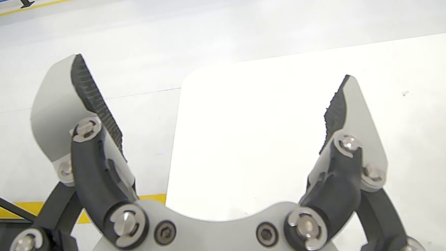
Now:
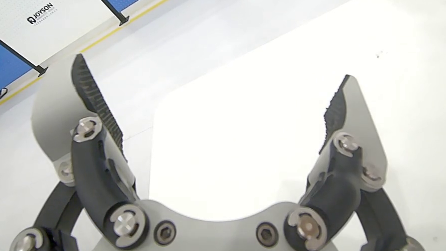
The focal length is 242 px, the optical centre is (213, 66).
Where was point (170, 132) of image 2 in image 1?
[201, 104]
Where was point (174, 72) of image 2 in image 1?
[169, 50]
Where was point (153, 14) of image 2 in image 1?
out of view
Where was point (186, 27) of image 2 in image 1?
[191, 11]
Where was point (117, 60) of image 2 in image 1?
[112, 20]
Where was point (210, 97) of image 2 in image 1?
[245, 85]
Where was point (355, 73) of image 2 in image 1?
[383, 103]
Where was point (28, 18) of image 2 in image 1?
out of view
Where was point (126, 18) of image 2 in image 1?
out of view
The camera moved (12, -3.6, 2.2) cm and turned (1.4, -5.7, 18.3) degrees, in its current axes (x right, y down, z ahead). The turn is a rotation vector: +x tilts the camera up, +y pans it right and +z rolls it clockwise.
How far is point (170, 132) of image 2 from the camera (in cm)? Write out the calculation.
Same point in image 1: (201, 104)
Lens distortion: small
Corrected for the turn = (201, 104) rotated by (-1.4, 5.7, -18.3) degrees = (238, 108)
Parallax in x = 238 - 170 = 68 px
Pixels from centre = 238 - 213 = 25 px
Depth = (focal length * move right - pixels from centre * move ahead) / parallax = (242 * 12 - 25 * 2.2) / 68 = (2904 - 55) / 68 = 2849 / 68 = 41.9 cm
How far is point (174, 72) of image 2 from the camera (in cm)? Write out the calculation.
Same point in image 1: (169, 50)
Lens distortion: small
Corrected for the turn = (169, 50) rotated by (-1.4, 5.7, -18.3) degrees = (191, 67)
Parallax in x = 191 - 174 = 17 px
Pixels from centre = 191 - 213 = -22 px
Depth = (focal length * move right - pixels from centre * move ahead) / parallax = (242 * 12 - (-22) * 2.2) / 17 = (2904 - (-48.4)) / 17 = 2952.4 / 17 = 173.7 cm
